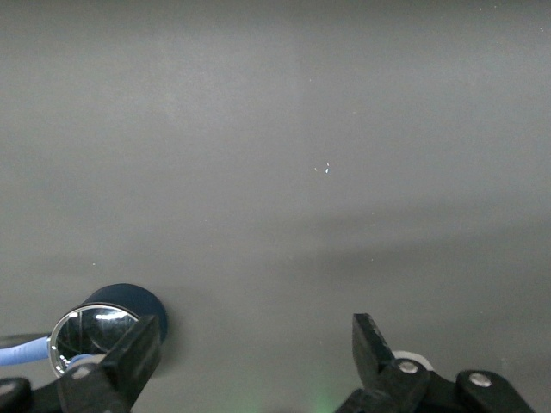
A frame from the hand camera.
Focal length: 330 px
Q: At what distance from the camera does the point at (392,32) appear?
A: 519 millimeters
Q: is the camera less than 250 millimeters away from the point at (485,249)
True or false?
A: false
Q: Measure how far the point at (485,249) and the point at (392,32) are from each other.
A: 413 millimeters
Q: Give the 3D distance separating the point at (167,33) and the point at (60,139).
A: 248 millimeters
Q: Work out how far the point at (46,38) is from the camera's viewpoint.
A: 514 millimeters
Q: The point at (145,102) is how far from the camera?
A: 537 millimeters
